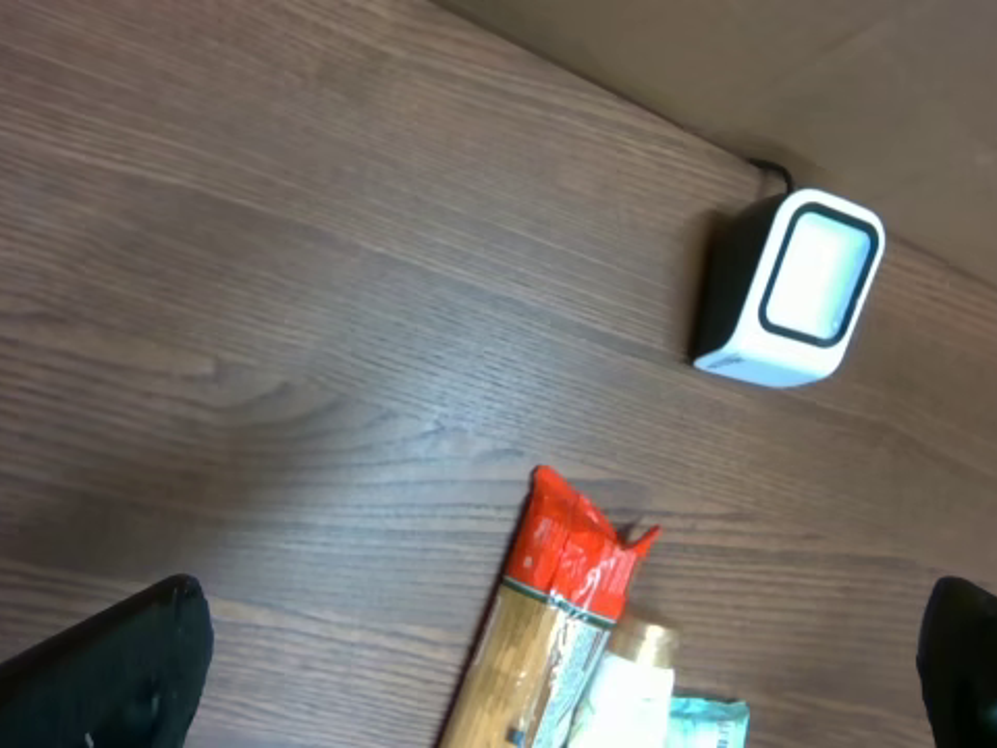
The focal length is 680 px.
fingertips to the green packet (cm)	43.4
